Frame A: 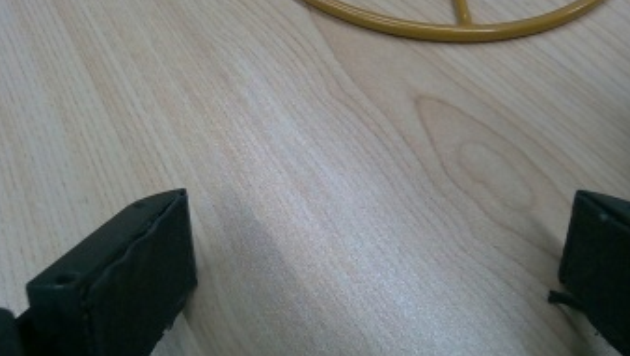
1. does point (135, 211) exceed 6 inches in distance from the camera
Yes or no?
no
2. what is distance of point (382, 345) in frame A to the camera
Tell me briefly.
Around 3.5 inches.
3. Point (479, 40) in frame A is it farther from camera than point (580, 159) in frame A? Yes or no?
yes
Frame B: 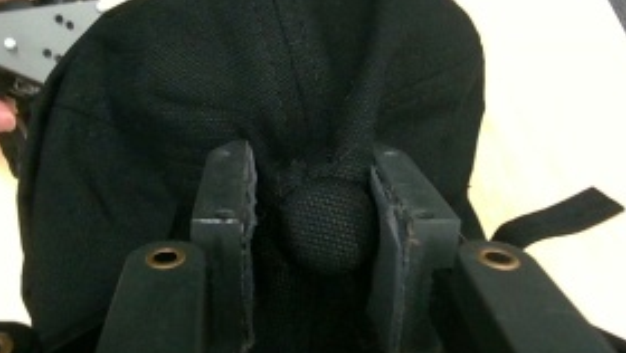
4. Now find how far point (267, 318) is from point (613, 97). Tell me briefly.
About 18.2 inches, straight-line.
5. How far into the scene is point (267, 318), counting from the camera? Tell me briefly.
Point (267, 318) sits about 4.1 inches away.
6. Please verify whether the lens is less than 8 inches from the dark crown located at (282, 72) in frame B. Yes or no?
yes
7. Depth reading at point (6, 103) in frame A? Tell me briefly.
Its depth is about 5.1 inches.
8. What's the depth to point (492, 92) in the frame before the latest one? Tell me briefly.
The camera is 4.8 inches from point (492, 92) in the frame before the latest one.
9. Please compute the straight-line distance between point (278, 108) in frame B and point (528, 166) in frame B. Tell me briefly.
Approximately 14.2 inches.
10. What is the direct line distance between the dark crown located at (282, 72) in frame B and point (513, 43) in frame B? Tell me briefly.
Straight line: 15.2 inches.
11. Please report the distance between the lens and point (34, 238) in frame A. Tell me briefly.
4.3 inches, roughly.
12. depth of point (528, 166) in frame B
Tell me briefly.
Looks like 16.9 inches.
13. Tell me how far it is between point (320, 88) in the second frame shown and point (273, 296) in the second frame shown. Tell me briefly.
Best guess: 2.1 inches.
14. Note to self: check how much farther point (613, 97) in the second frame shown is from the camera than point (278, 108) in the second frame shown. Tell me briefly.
It's 13.2 inches deeper.
